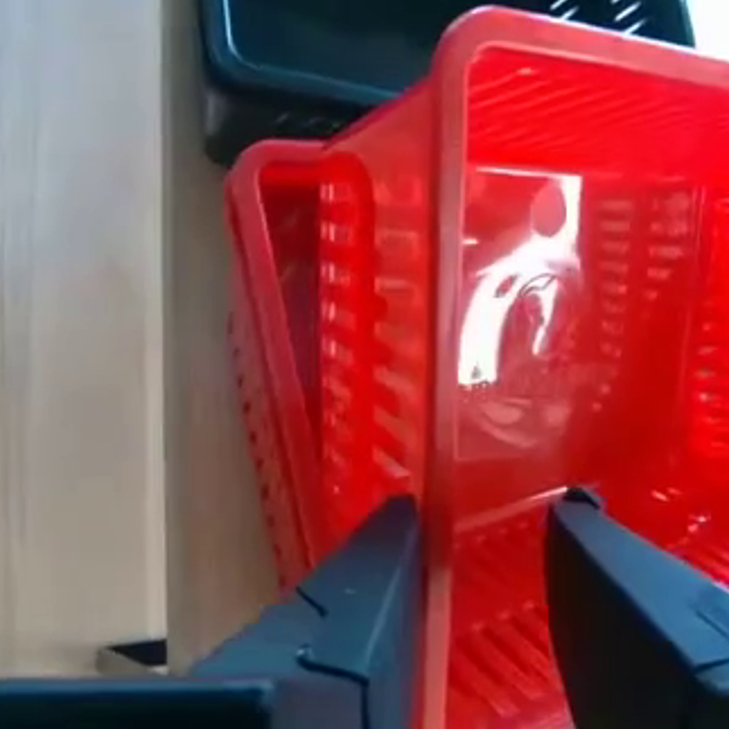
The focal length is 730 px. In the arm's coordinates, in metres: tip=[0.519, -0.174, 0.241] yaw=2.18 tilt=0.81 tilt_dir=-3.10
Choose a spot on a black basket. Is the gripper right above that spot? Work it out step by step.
Black basket: at (317, 55)
Going straight down, the gripper lands at: (281, 560)
Offset right in the image ≈ 0.002 m
Offset up in the image ≈ 0.158 m
Image right, in the arm's axes = (cos(yaw), sin(yaw)) = (cos(2.18), sin(2.18)) = (-0.572, 0.820)
Image up, in the arm's axes = (-sin(yaw), cos(yaw)) = (-0.820, -0.572)
Move = offset right × image right + offset up × image up = 0.002 × (-0.572, 0.820) + 0.158 × (-0.820, -0.572) = (-0.131, -0.089) m
Goal = tip + move = (0.519, -0.174) + (-0.131, -0.089) = (0.388, -0.263) m
Length of the move = √((-0.131)² + (-0.089)²) = 0.158 m
Lined up (within 0.02 m)? 0.158 ≥ 0.02, so no
